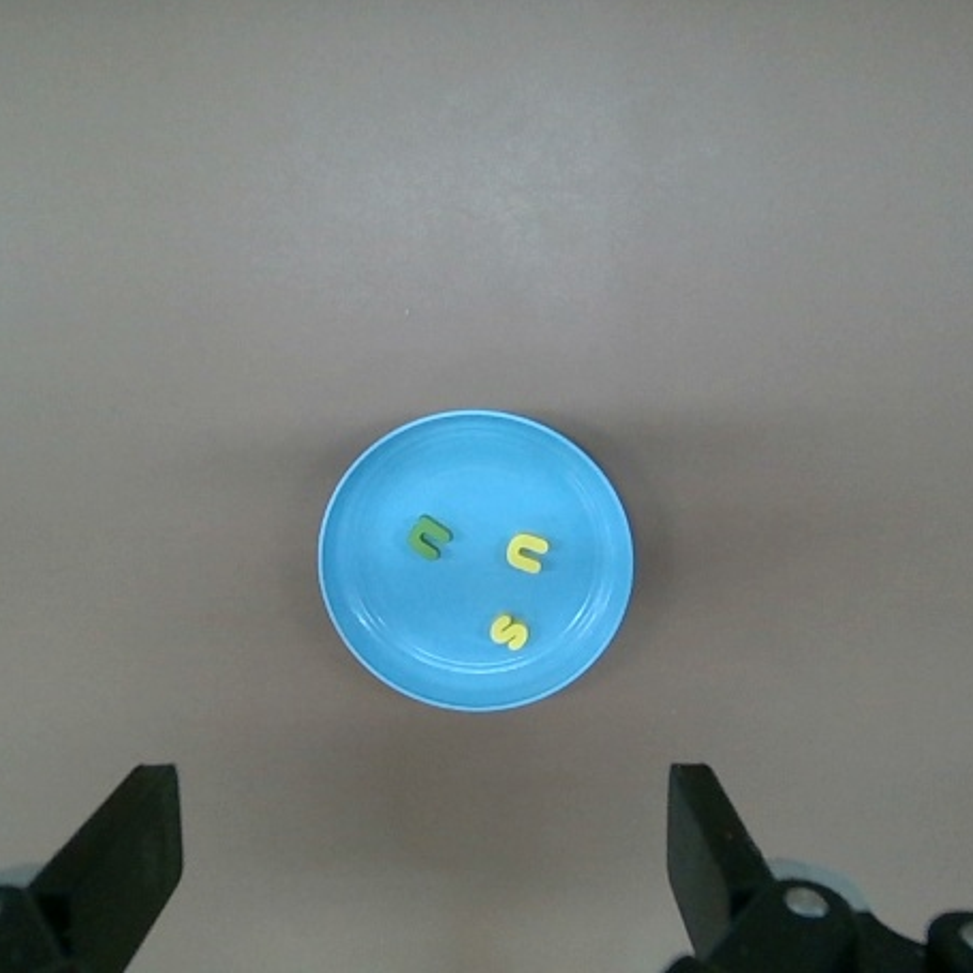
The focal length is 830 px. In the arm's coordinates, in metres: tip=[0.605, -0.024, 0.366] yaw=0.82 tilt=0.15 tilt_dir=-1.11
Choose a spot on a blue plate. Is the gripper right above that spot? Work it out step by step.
Blue plate: at (488, 475)
Spot straight below the gripper: (493, 434)
Gap right in the image ~ -0.003 m
Gap up in the image ~ -0.027 m
Image right, in the arm's axes = (cos(yaw), sin(yaw)) = (cos(0.82), sin(0.82)) = (0.682, 0.731)
Image up, in the arm's axes = (-sin(yaw), cos(yaw)) = (-0.731, 0.682)
Move = gap right * image right + gap up * image up = -0.003 * (0.682, 0.731) + (-0.027) * (-0.731, 0.682) = (0.018, -0.021) m
Target = tip + move = (0.605, -0.024) + (0.018, -0.021) = (0.623, -0.045) m
Length of the move = sqrt(0.018**2 + (-0.021)**2) = 0.028 m
Lined up (within 0.02 m)? 0.028 >= 0.02, so no
